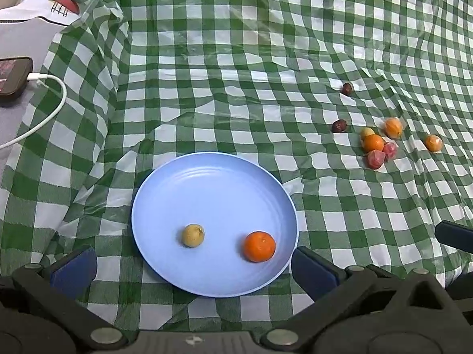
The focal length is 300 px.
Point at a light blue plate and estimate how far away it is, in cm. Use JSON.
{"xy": [214, 184], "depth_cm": 39.6}
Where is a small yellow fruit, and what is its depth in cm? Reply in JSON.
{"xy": [192, 236], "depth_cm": 32.9}
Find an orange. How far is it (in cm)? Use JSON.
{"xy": [259, 247], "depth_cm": 32.2}
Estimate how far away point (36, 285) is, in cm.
7.6
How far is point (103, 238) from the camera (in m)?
0.339
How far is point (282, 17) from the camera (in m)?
0.575
